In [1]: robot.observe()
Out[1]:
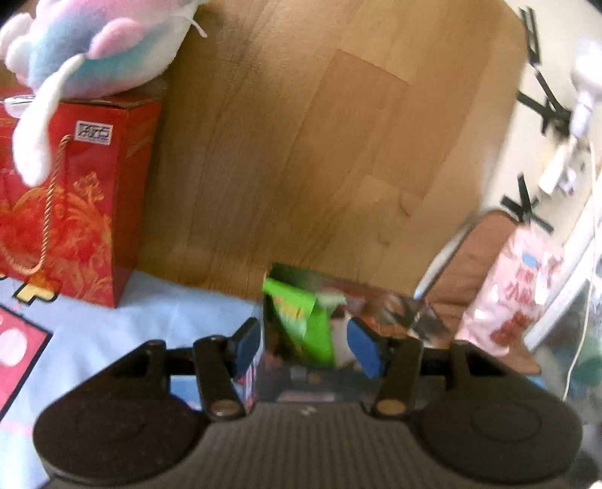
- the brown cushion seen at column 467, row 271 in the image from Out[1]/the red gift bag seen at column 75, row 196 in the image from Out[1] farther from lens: The brown cushion.
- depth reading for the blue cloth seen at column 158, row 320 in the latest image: 24.6 centimeters.
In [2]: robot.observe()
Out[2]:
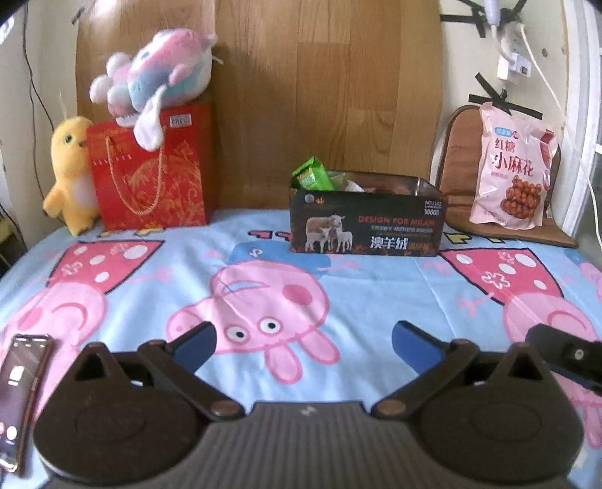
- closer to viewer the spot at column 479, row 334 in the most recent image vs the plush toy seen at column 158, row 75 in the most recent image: The spot at column 479, row 334 in the most recent image.
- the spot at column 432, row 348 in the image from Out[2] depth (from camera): 10.1 centimeters.
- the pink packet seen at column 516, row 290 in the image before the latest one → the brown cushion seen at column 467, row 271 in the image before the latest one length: 9.4 centimeters.
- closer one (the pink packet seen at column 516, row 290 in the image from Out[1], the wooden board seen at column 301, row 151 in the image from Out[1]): The wooden board.
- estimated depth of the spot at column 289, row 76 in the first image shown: 24.0 centimeters.
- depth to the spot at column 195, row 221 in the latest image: 42.6 centimeters.
